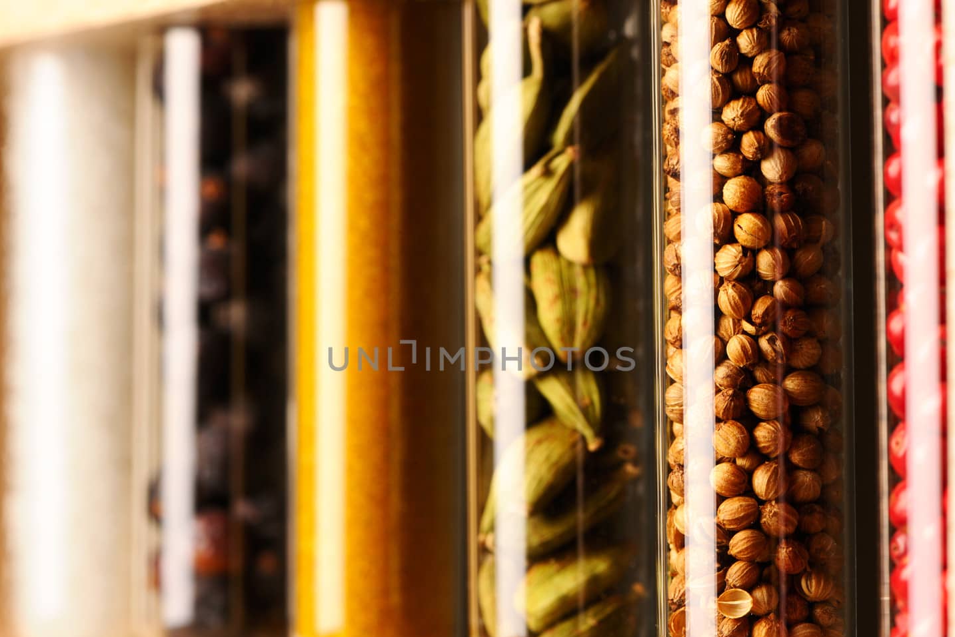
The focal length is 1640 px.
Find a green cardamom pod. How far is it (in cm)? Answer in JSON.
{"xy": [507, 117], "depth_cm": 18.1}
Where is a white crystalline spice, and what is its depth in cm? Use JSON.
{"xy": [68, 353], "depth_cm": 21.1}
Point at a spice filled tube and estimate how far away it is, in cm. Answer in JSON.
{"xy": [214, 352], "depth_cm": 20.6}
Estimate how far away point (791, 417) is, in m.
0.166
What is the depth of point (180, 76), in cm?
20.7
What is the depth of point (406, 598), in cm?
19.0
